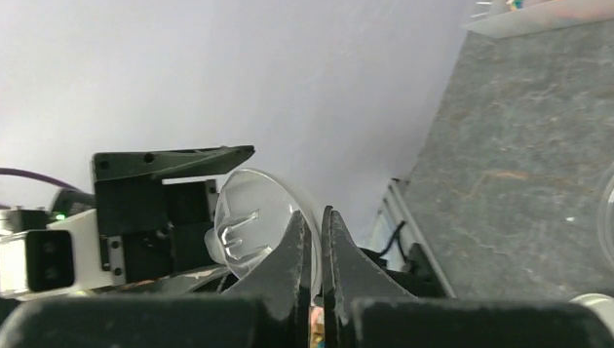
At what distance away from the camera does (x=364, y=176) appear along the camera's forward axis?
2.732 feet

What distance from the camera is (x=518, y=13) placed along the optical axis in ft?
1.361

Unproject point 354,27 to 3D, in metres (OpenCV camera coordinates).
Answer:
(0.082, -0.252, 0.720)

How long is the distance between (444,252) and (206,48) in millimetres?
510

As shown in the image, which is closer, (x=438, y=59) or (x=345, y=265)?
(x=345, y=265)

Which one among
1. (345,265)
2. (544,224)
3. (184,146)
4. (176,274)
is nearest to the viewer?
(345,265)

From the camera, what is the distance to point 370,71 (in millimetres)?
751

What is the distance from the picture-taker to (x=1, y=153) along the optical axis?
793 mm

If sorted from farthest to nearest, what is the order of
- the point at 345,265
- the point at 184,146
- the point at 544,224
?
the point at 184,146
the point at 544,224
the point at 345,265

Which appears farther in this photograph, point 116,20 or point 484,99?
point 116,20

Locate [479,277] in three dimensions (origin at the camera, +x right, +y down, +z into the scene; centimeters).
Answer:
(19.4, 11.6, 46.6)

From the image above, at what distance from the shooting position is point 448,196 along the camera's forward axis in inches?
22.86

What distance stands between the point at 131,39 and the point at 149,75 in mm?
65

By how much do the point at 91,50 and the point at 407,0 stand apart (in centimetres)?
54.5

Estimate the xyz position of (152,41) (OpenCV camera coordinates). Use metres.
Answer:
(-0.261, -0.225, 0.721)

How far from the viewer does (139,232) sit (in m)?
0.309

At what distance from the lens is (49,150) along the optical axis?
79.4 centimetres

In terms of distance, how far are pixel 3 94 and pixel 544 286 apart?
2.845 ft

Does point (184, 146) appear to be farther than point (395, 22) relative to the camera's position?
Yes

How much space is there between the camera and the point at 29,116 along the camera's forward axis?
767 millimetres

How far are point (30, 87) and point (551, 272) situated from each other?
0.830 metres

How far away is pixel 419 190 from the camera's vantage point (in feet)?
2.251

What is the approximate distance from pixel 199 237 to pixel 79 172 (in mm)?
600
